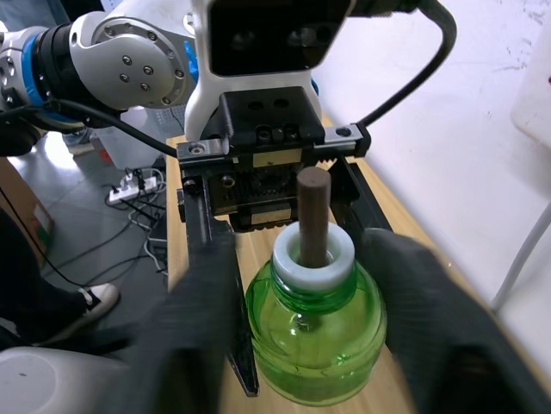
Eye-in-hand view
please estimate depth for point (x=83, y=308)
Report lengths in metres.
0.962 metres
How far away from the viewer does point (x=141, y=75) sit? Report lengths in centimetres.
20.4 centimetres
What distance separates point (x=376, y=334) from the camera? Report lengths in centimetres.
8.8 centimetres
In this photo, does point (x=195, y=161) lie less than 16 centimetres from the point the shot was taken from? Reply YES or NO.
YES
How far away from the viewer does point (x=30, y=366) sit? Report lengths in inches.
12.2 inches
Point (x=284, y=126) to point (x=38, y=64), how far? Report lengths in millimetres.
186 millimetres
